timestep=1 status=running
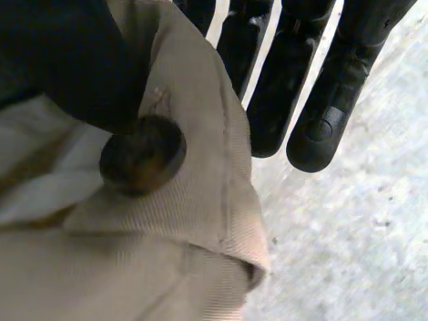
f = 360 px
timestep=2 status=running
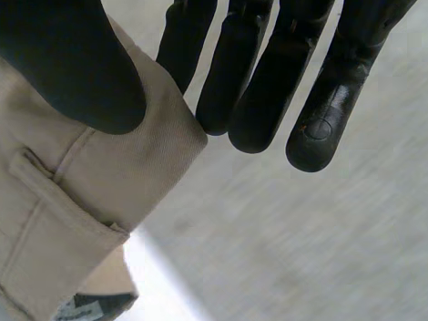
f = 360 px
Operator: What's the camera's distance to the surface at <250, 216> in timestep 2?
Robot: 61.7 centimetres
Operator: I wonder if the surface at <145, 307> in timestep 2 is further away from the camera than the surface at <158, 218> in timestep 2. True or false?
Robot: false
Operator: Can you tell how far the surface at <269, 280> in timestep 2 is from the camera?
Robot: 60.7 centimetres
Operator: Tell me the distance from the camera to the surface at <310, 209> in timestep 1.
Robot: 63.0 centimetres
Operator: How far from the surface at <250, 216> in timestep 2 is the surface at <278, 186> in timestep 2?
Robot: 7.0 centimetres
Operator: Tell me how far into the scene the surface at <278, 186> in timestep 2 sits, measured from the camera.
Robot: 60.6 centimetres
